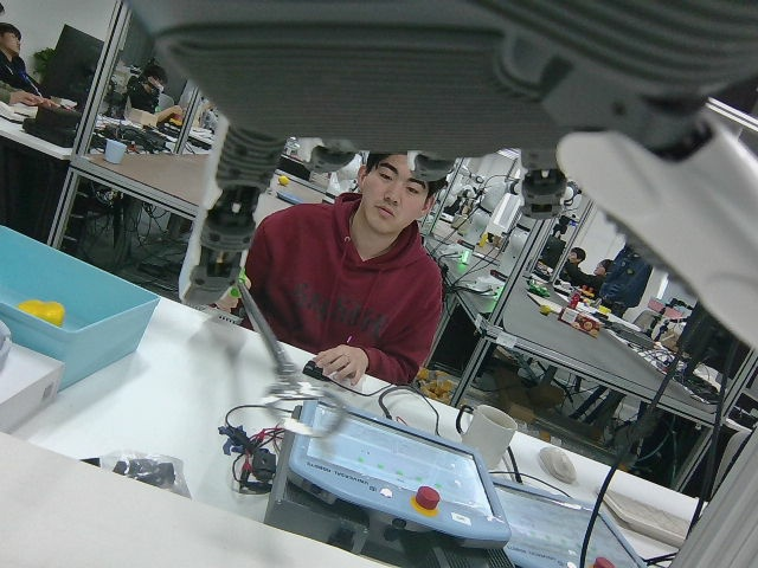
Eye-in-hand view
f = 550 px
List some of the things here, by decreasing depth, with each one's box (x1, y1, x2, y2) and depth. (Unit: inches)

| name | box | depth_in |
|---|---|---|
| white computer mouse | [539, 446, 577, 484] | 46.8 |
| white keyboard | [604, 490, 689, 548] | 43.0 |
| white mug | [456, 405, 518, 470] | 41.0 |
| teal plastic bin | [0, 226, 159, 389] | 36.9 |
| yellow object | [18, 299, 65, 327] | 33.8 |
| clear plastic bag | [98, 451, 191, 497] | 26.6 |
| white box | [0, 343, 64, 432] | 25.9 |

